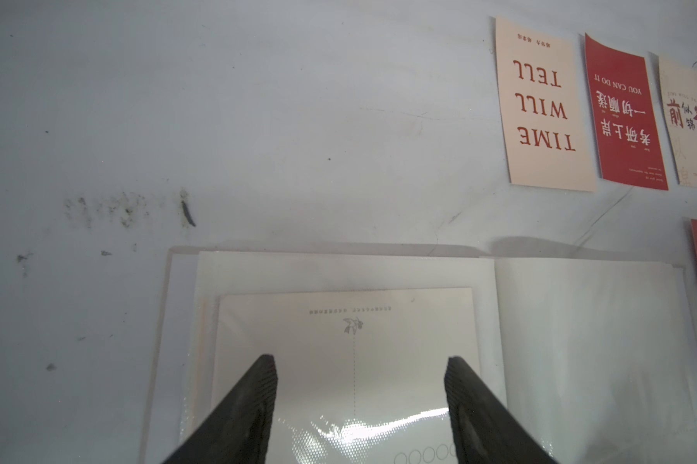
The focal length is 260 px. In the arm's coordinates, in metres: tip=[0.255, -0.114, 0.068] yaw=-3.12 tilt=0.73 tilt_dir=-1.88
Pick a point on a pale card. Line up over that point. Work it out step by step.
Pale card: pixel (402, 332)
Spot straight below the gripper: (343, 345)
Gap right in the image ≈ 0.033 m
Gap up in the image ≈ 0.005 m
Image right, in the arm's axes = (cos(yaw), sin(yaw)) = (cos(-3.12), sin(-3.12)) = (-1.000, -0.022)
Image up, in the arm's axes = (-sin(yaw), cos(yaw)) = (0.022, -1.000)
Move = gap right × image right + gap up × image up = 0.033 × (-1.000, -0.022) + 0.005 × (0.022, -1.000) = (-0.033, -0.006) m
New position = tip + move = (0.255, -0.114) + (-0.033, -0.006) = (0.222, -0.120) m
Length of the move = √((-0.033)² + (-0.006)²) = 0.034 m
Lined up to begin with (within 0.02 m)? 0.034 ≥ 0.02, so no
